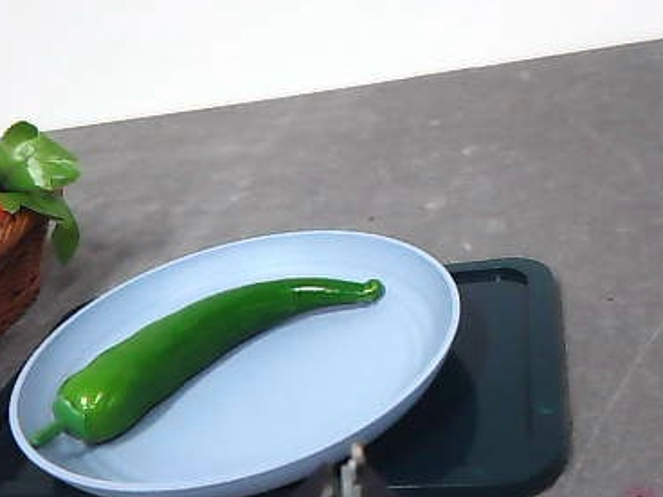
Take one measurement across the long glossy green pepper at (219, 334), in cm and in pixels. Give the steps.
True size ≈ 15.7 cm
Opposite edges: (31, 434), (327, 277)
Apparent size = √((327 − 31)² + (434 − 277)²) = 335 px
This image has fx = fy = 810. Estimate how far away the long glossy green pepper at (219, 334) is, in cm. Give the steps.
Distance from the camera = focal length × true size ÷ apparent size = 810 × 15.7 ÷ 335 = 38.0 cm
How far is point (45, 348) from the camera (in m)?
0.387
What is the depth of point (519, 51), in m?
0.693
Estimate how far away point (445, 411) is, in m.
0.333
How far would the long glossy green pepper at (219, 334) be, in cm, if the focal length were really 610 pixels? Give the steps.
Distance from the camera = focal length × true size ÷ apparent size = 610 × 15.7 ÷ 335 = 28.6 cm
